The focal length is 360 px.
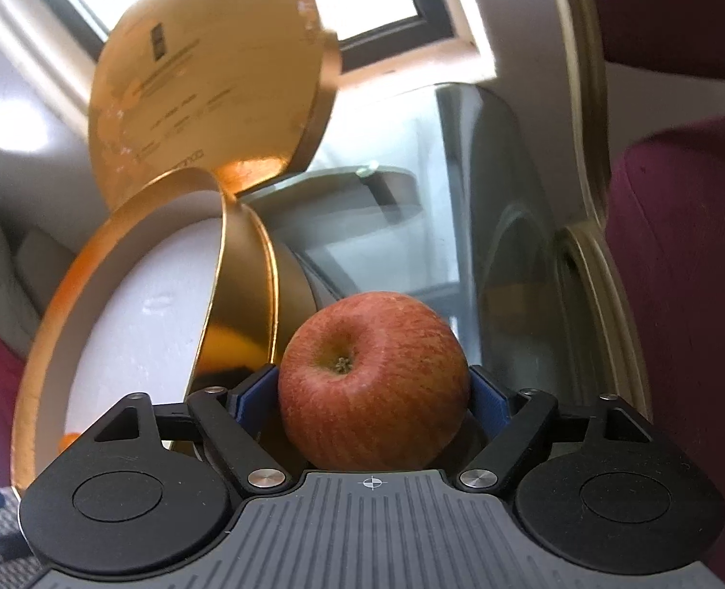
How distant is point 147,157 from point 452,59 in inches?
14.44

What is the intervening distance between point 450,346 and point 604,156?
211 millimetres

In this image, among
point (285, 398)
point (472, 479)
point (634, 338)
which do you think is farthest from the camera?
point (634, 338)

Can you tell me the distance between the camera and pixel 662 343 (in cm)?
13.1

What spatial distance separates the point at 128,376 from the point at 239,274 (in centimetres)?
20.2

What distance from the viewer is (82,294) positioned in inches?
13.11

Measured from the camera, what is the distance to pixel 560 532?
4.1 cm

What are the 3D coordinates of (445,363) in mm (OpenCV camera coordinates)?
(26, 21, 109)

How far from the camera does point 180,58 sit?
27.8 cm

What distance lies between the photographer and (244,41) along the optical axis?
0.256 metres

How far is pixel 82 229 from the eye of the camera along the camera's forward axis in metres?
0.554

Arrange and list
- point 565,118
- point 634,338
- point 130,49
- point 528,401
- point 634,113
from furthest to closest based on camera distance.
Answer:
point 130,49 → point 565,118 → point 634,113 → point 634,338 → point 528,401

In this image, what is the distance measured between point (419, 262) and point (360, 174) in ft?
0.396

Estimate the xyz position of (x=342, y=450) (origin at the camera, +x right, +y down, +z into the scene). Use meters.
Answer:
(-0.006, 0.046, 0.100)

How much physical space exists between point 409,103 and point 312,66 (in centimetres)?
13.4

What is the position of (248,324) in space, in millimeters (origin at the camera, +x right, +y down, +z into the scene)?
(-51, 13, 156)

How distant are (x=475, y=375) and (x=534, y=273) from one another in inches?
4.23

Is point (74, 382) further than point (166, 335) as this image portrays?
Yes

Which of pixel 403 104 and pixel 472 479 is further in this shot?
pixel 403 104

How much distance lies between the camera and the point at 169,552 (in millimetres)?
38

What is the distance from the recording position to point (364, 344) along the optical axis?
0.112 meters

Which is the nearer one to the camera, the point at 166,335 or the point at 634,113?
the point at 634,113

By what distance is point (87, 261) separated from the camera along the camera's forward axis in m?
0.324
